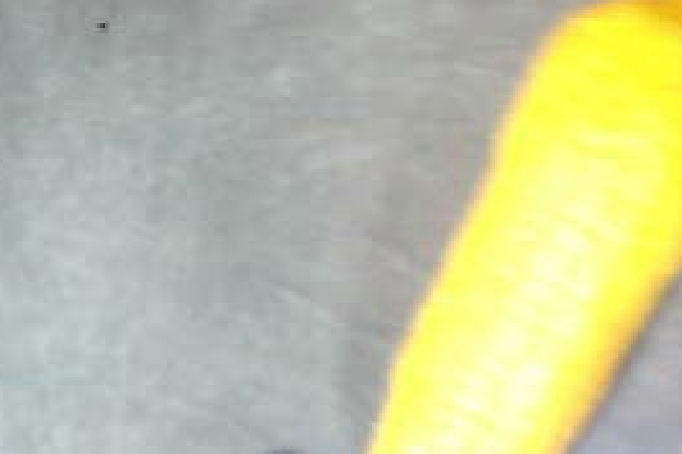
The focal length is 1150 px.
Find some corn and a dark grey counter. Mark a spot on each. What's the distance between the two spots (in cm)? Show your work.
Corn: at (575, 283), depth ≈ 21.9 cm
Dark grey counter: at (11, 106), depth ≈ 30.5 cm
Gap across the image ≈ 15.0 cm
Depth gap = 30.5 - 21.9 = 8.6 cm
Total distance = √(gap across the image² + depth gap²) = √(15.0² + 8.6²) = 17.3 cm
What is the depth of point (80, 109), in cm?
29.6
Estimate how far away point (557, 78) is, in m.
0.22
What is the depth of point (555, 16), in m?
0.25
